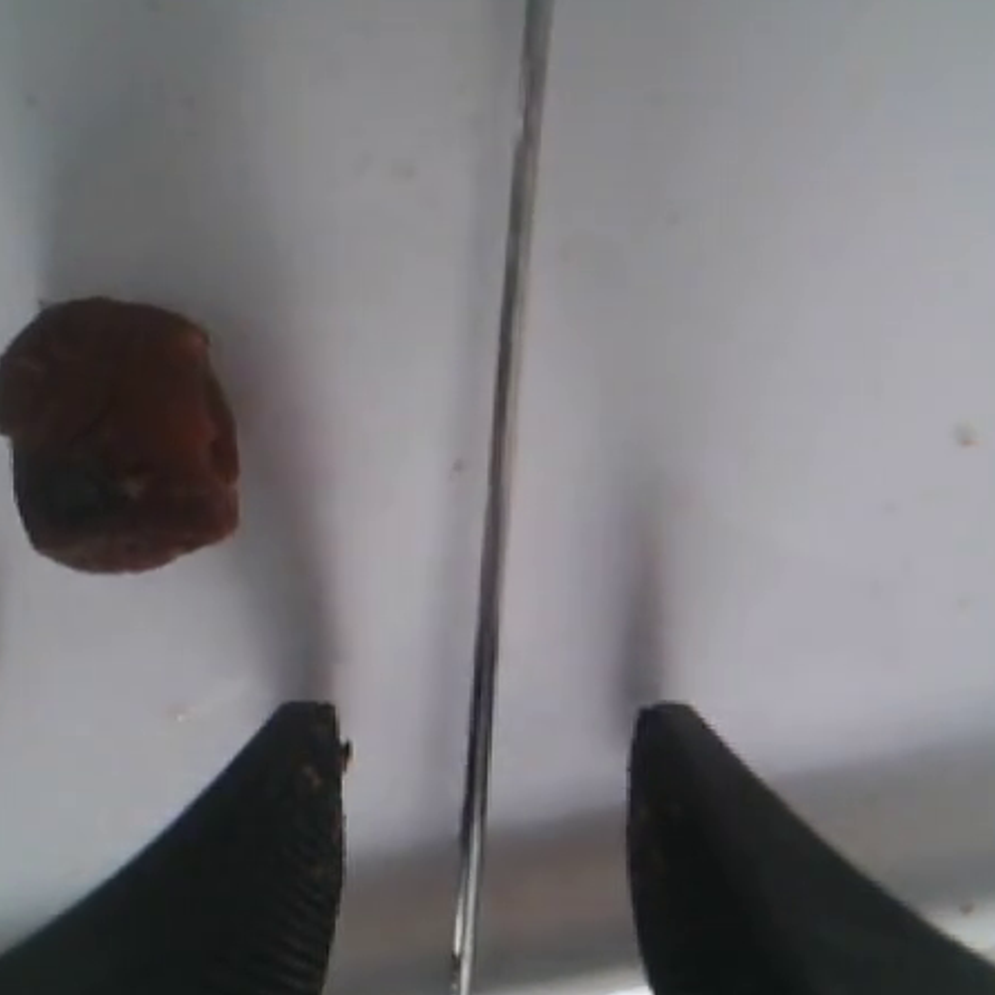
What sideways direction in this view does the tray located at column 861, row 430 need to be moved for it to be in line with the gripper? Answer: left
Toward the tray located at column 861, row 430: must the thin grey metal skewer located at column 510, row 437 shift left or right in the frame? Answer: right
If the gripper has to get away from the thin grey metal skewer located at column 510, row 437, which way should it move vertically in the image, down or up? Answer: down
